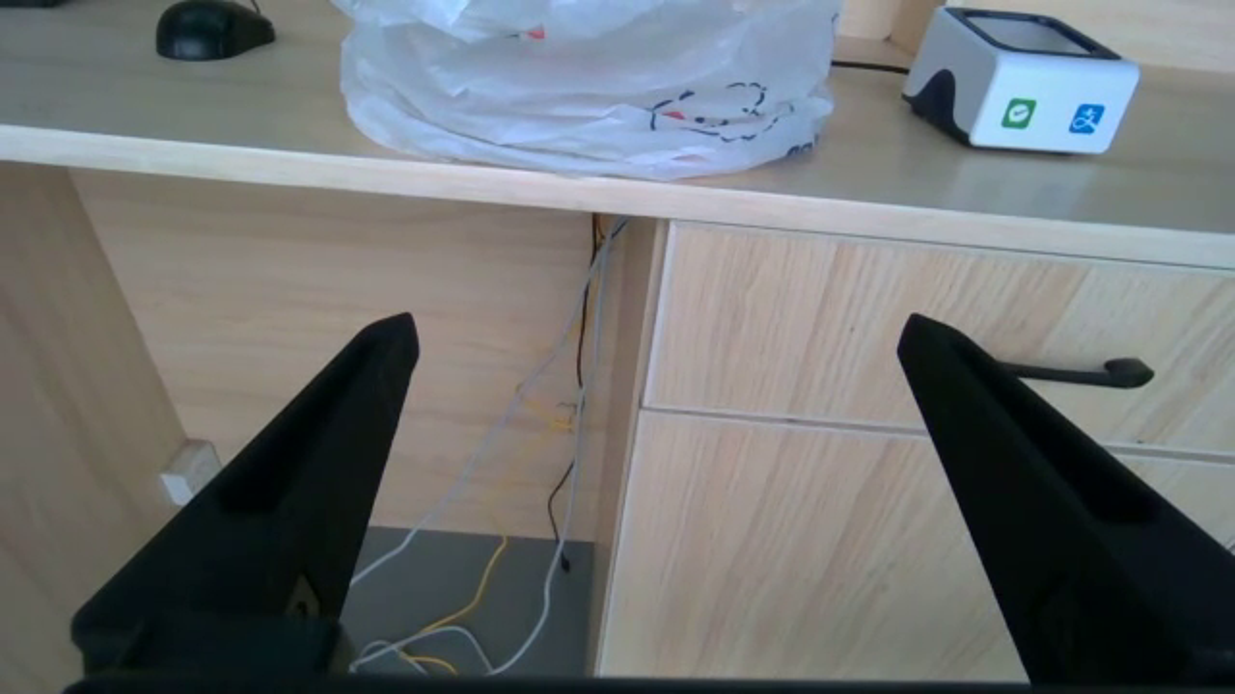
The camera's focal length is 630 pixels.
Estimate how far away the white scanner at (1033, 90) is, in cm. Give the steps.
True span ≈ 13.4 cm
Edge pixels: (923, 45), (1118, 126)
Span in the image = √((1118 − 923)² + (126 − 45)²) = 211 px
Depth = focal length × true span / span in the image = 630 × 13.4 / 211 = 40.0 cm
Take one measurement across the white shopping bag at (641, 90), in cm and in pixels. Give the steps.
True span ≈ 24.9 cm
Edge pixels: (340, 90), (826, 90)
Span in the image = 826 − 340 = 486 px
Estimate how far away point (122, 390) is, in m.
0.893
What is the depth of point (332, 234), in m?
0.814
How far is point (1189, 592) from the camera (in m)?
0.067
